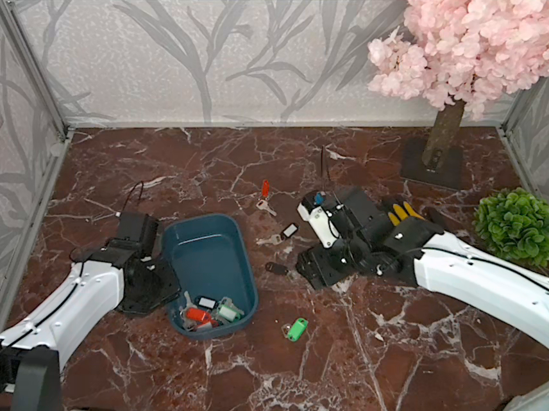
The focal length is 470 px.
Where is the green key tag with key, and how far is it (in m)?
(295, 332), 0.888 m
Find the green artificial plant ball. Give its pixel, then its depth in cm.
(520, 220), 87.7 cm
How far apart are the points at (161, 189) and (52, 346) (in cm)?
65.2
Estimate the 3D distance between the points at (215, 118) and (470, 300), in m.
0.86
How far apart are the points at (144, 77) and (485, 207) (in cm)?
82.6
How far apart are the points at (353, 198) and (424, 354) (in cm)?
40.4
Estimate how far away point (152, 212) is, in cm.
106.4
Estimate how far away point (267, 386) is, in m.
0.82
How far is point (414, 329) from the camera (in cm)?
89.5
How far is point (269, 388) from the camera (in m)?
0.82
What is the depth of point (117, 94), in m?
1.19
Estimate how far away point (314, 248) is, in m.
0.75
